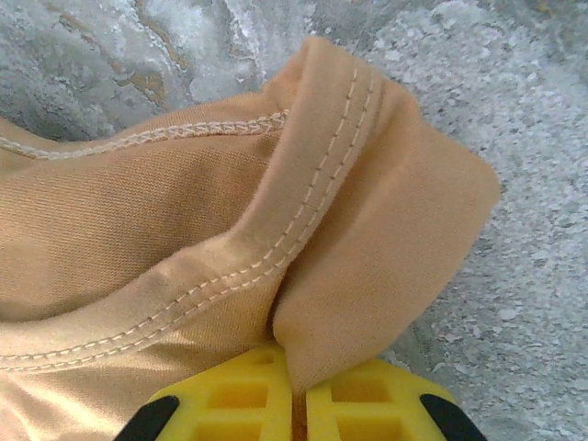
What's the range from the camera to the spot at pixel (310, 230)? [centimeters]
Roughly 6.5 cm.

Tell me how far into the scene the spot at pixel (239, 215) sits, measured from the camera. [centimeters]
Roughly 7.2 cm.

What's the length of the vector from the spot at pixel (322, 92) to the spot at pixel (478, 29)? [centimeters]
Roughly 3.7 cm.

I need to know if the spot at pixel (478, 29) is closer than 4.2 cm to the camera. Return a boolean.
False

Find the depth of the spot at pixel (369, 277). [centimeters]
Roughly 6.4 cm.

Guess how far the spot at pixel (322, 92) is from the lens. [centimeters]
Roughly 6.3 cm.

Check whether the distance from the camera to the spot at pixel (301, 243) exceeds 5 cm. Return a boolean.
True

